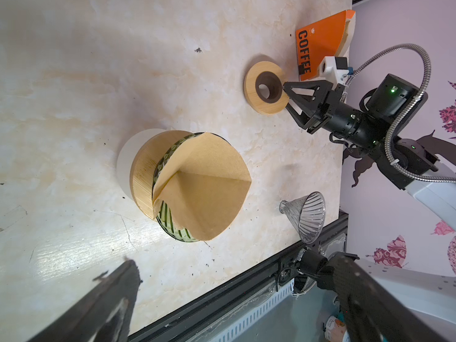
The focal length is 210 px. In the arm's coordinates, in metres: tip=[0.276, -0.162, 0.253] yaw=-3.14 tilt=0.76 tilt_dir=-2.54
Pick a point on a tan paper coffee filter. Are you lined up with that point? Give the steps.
Tan paper coffee filter: at (202, 184)
Spot straight below the gripper: (164, 219)
Offset right in the image ≈ 0.061 m
Offset up in the image ≈ 0.011 m
Image right, in the arm's axes = (cos(yaw), sin(yaw)) = (cos(-3.14), sin(-3.14)) = (-1.000, -0.002)
Image up, in the arm's axes = (-sin(yaw), cos(yaw)) = (0.002, -1.000)
Move = offset right × image right + offset up × image up = 0.061 × (-1.000, -0.002) + 0.011 × (0.002, -1.000) = (-0.061, -0.011) m
New position = tip + move = (0.276, -0.162) + (-0.061, -0.011) = (0.215, -0.173) m
Distance to move = √((-0.061)² + (-0.011)²) = 0.062 m
Lined up (within 0.02 m)? 0.062 ≥ 0.02, so no
